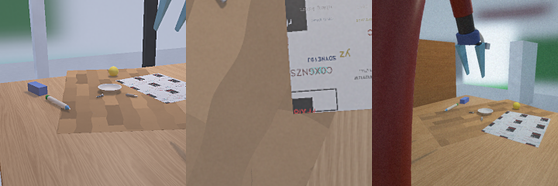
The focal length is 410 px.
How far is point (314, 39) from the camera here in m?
0.31

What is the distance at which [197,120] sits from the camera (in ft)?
1.03

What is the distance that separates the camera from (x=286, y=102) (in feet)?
1.03

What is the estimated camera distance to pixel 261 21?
0.31 metres
